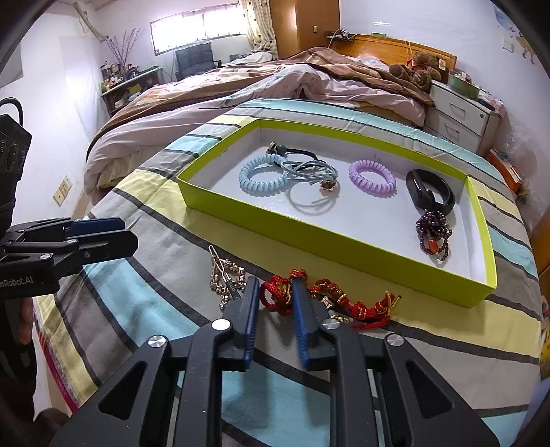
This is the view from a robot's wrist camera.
The depth of the lime-green tray @ (330, 237) is 12.7 cm.
The depth of the surface at (170, 305) is 13.4 cm.
The depth of the surface at (133, 226) is 18.9 cm.
The depth of the surface at (386, 149) is 20.4 cm.
